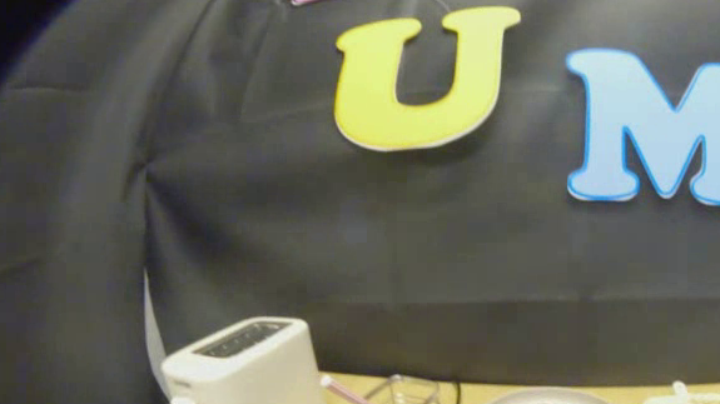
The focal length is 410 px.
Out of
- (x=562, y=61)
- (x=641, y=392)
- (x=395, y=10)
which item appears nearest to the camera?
(x=641, y=392)

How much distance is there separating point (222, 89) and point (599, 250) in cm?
94.7

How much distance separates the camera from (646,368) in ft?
1.668

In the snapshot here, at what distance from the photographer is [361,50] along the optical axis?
2.636 ft

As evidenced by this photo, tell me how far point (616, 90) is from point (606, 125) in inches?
3.30

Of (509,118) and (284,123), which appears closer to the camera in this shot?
(509,118)

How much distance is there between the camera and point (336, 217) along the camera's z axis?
30.55 inches

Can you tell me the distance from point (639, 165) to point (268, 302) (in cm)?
78.0

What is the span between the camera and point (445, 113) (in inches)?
28.03

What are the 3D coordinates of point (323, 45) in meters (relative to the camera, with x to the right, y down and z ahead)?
(-0.116, -0.398, 0.852)

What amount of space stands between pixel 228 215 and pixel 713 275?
0.981 meters

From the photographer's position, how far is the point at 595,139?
598 mm

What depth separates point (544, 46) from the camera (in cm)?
66.2

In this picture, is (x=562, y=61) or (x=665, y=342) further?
(x=562, y=61)

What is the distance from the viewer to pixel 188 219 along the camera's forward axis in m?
0.922

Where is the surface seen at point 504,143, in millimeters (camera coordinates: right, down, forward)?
(239, -122, 664)

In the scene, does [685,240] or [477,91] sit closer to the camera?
[685,240]

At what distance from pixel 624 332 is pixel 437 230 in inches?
15.46

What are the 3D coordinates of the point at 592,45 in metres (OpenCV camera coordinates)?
(0.385, -0.367, 0.624)

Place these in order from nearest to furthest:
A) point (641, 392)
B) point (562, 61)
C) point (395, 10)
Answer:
point (641, 392) < point (562, 61) < point (395, 10)

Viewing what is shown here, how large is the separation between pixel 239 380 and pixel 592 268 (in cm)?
57.9

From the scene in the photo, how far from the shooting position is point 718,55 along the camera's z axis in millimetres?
519

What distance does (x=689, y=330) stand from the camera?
0.481m
